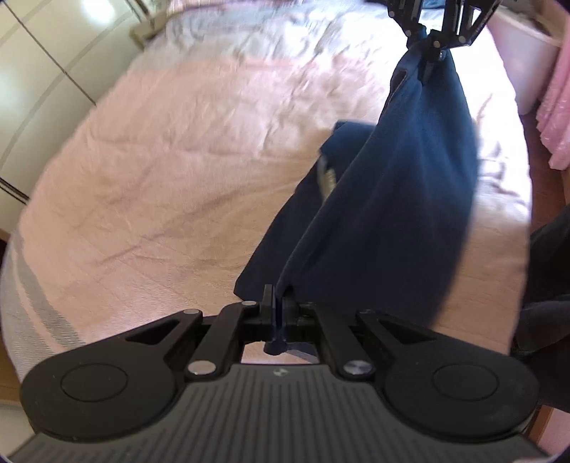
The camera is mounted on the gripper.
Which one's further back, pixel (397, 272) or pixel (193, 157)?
pixel (193, 157)

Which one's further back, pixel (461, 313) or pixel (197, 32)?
pixel (197, 32)

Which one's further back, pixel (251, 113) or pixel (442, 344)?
pixel (251, 113)

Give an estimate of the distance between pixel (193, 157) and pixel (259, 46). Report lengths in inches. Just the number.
16.1

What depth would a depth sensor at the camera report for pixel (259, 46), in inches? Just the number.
25.5

